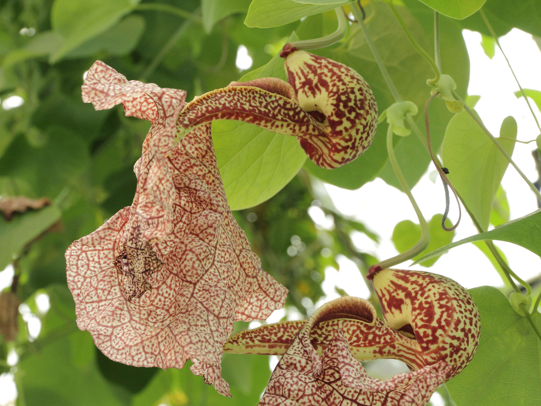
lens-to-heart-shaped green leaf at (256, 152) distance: 260 millimeters.
